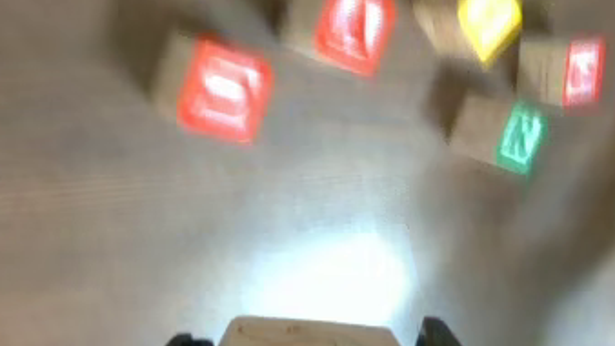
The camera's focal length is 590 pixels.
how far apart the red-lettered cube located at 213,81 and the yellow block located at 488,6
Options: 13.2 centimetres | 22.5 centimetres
13.2 centimetres
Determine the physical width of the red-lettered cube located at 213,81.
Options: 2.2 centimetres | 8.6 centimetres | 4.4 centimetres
4.4 centimetres
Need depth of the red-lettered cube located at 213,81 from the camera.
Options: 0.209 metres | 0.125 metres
0.209 metres
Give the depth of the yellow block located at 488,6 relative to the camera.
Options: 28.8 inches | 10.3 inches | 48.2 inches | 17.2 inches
10.3 inches
